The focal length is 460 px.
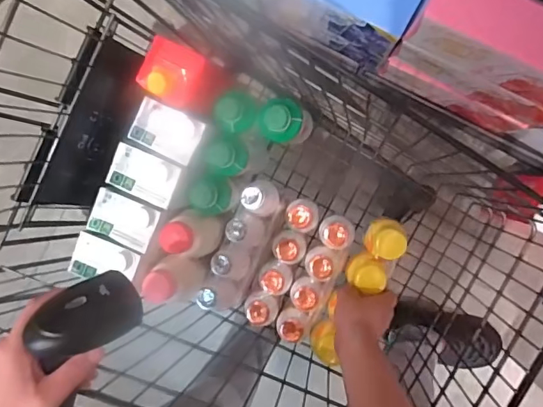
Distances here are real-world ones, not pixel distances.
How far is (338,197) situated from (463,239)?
192 mm

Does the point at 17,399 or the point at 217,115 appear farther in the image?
the point at 217,115

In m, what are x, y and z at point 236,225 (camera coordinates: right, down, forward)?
(-0.048, 0.029, 0.622)

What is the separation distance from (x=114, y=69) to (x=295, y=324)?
42.9 cm

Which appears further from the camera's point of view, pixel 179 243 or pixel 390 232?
pixel 390 232

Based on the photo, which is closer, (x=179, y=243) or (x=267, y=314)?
(x=179, y=243)

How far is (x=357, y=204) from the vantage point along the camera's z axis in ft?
2.437

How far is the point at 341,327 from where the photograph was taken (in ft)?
1.914

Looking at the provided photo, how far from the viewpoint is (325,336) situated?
0.668 m

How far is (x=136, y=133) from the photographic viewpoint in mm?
589

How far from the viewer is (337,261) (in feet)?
2.232

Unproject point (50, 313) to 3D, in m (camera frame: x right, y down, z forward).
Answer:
(-0.183, 0.091, 0.380)

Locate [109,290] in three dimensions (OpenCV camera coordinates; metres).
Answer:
(-0.142, 0.075, 0.401)

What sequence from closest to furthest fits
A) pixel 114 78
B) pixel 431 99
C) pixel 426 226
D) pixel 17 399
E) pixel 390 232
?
pixel 17 399 < pixel 114 78 < pixel 390 232 < pixel 426 226 < pixel 431 99

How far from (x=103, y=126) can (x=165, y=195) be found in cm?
12.4

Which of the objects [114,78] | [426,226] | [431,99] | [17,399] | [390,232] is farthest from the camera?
[431,99]

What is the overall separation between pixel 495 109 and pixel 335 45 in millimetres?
331

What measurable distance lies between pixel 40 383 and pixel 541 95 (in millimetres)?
691

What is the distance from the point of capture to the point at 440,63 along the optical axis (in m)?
0.715

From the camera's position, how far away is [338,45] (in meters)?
0.947

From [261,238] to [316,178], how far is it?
0.140 meters

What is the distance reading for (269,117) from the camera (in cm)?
56.3

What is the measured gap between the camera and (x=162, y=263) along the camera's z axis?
63.2 centimetres
